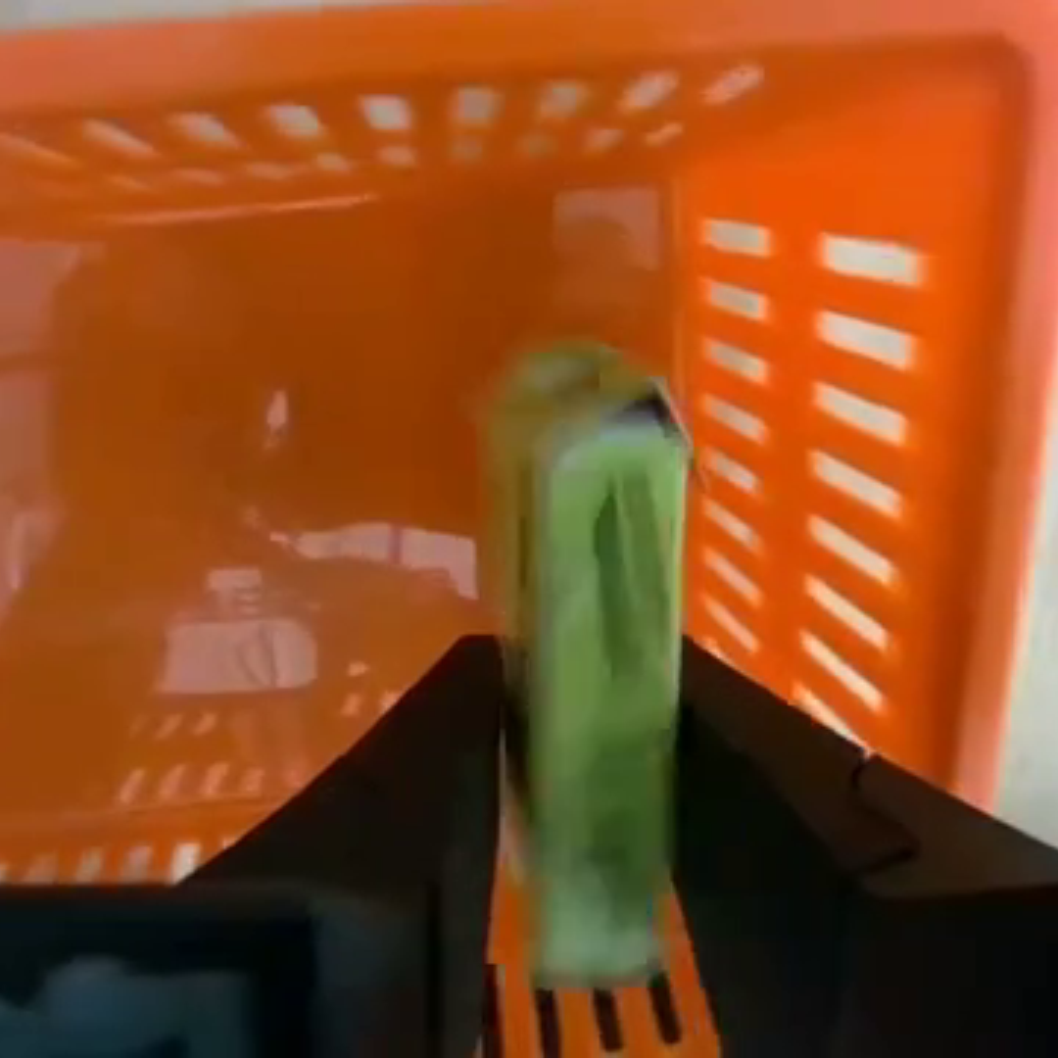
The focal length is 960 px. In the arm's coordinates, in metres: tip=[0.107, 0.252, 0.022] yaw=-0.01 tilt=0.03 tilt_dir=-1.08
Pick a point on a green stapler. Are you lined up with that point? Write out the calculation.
Green stapler: pixel (589, 636)
Where the gripper would land: (592, 687)
Offset right in the image ≈ -0.003 m
Offset up in the image ≈ 0.020 m
Image right, in the arm's axes = (cos(yaw), sin(yaw)) = (cos(-0.01), sin(-0.01)) = (1.000, -0.010)
Image up, in the arm's axes = (-sin(yaw), cos(yaw)) = (0.010, 1.000)
Move = offset right * image right + offset up * image up = -0.003 * (1.000, -0.010) + 0.020 * (0.010, 1.000) = (-0.003, 0.020) m
Target = tip + move = (0.107, 0.252) + (-0.003, 0.020) = (0.104, 0.272) m
Length of the move = sqrt((-0.003)^2 + 0.020^2) = 0.02022 m
Lined up (within 0.02 m)? 0.02022 >= 0.02, so no
